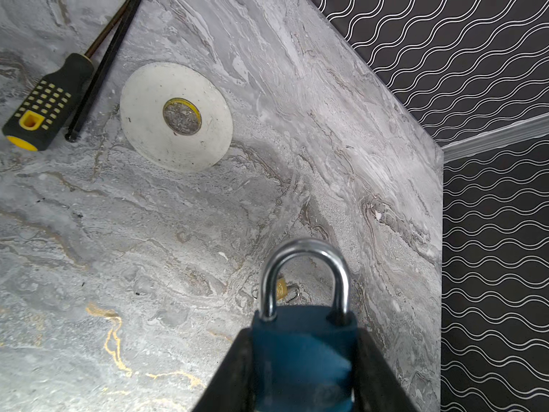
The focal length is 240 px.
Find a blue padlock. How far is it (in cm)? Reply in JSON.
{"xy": [302, 337], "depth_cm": 7.8}
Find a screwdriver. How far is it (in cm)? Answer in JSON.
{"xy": [34, 124], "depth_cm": 19.2}
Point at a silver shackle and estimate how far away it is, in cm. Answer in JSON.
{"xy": [302, 247], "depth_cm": 8.2}
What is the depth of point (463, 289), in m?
0.641
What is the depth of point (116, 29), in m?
0.257
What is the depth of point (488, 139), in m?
0.712
